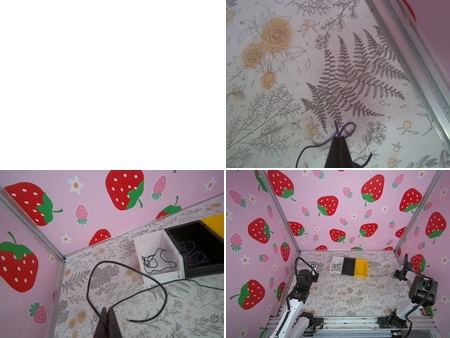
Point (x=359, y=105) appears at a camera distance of 125 mm.
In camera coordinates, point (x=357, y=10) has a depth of 131 mm.
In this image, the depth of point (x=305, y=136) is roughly 131 mm.
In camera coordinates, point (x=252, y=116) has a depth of 140 mm.
